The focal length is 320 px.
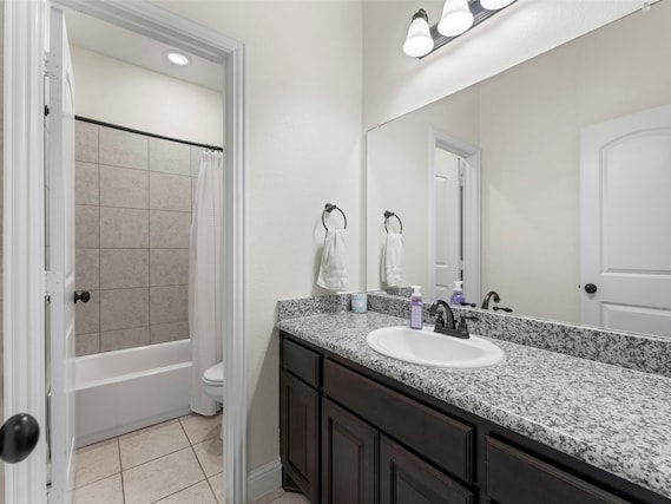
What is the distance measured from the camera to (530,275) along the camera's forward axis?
1203mm

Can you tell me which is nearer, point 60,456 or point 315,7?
point 60,456

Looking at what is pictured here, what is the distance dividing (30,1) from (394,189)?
1.51 meters

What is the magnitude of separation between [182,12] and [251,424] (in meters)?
1.88

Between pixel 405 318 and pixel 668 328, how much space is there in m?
0.99

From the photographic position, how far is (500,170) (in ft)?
4.20

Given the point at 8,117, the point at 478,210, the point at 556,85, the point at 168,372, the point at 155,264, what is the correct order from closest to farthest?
the point at 8,117, the point at 556,85, the point at 478,210, the point at 168,372, the point at 155,264

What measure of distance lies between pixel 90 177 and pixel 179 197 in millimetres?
630

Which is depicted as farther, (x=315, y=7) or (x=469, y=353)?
(x=315, y=7)

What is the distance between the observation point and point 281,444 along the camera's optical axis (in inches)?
63.6

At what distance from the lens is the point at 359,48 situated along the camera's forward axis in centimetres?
197

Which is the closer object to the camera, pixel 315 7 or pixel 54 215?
pixel 54 215

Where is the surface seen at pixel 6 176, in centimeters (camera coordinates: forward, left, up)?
(81, 80, 18)

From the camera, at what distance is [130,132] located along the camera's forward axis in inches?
104

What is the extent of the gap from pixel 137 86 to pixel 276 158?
1875mm

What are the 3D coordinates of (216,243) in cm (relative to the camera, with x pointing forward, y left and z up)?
(255, 92, 6)

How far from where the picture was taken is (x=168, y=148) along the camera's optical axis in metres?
2.84

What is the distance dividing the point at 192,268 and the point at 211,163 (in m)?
0.84

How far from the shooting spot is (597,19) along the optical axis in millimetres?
1013

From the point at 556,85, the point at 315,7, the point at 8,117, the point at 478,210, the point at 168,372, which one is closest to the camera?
the point at 8,117

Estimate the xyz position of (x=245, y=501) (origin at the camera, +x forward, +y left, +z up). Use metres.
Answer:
(1.52, 0.42, -1.17)

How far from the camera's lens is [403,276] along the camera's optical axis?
1773 mm

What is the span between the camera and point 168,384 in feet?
7.49
